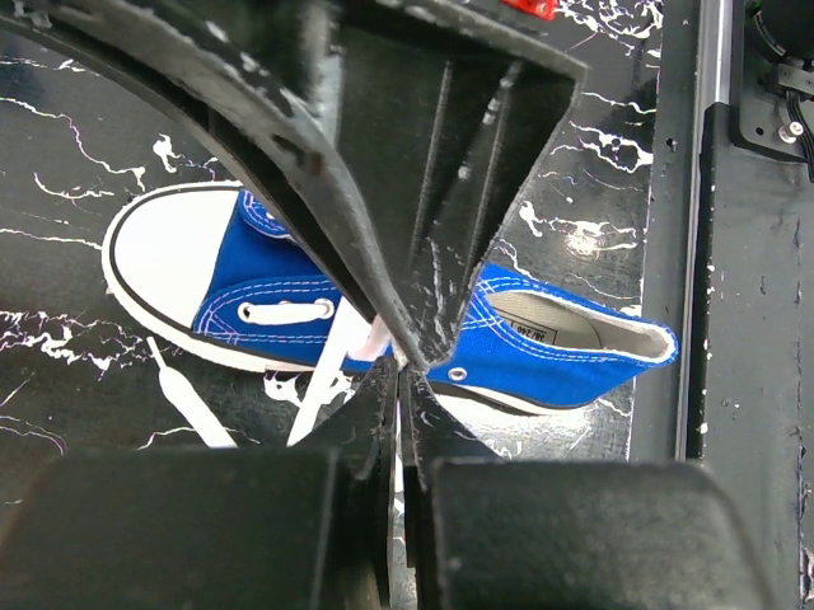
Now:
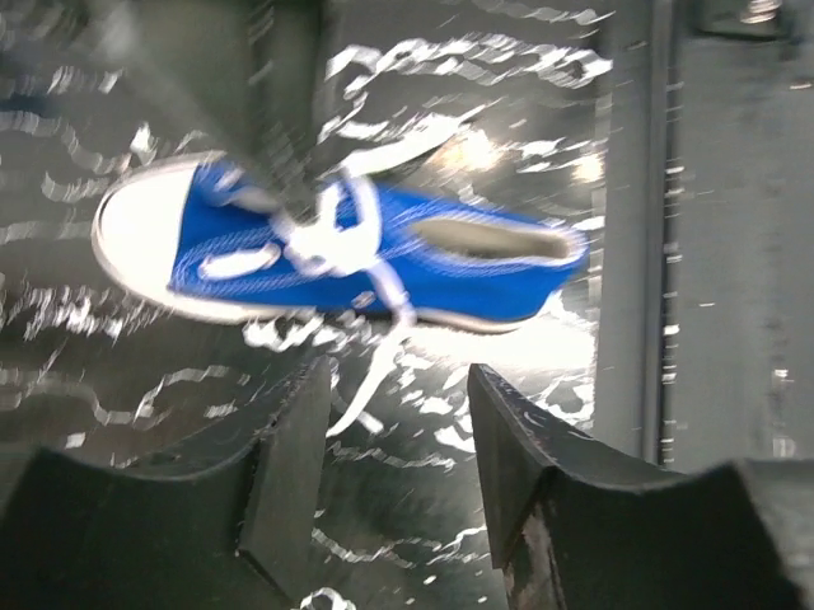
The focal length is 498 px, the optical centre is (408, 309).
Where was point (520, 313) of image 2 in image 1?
[576, 401]
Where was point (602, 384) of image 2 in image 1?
hidden
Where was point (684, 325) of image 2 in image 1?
[713, 424]
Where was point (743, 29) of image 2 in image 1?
[776, 147]
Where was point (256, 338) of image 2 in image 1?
[273, 394]
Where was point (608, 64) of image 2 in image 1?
[650, 156]
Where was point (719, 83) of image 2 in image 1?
[749, 191]
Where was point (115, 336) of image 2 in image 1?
[103, 368]
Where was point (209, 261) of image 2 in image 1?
[245, 308]
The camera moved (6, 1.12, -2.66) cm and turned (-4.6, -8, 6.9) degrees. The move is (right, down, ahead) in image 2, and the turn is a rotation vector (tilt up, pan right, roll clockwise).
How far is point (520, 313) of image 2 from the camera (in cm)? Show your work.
Same point in image 1: (576, 401)
Lens distortion: small
With the camera's turn undone = (576, 401) rotated by (4.6, 8, -6.9) degrees = (664, 338)
Shift in x = 664 - 520 = 144 px
Pixels from centre = 664 - 408 = 256 px
Depth = (focal length * move right - pixels from centre * move ahead) / shift = (498 * 6 - 256 * (-2.66)) / 144 = (2988 - (-680.96)) / 144 = 3668.96 / 144 = 25.5 cm
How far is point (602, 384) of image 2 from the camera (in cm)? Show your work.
Same point in image 1: hidden, so can't triangulate
Depth by eye: about 28.6 cm
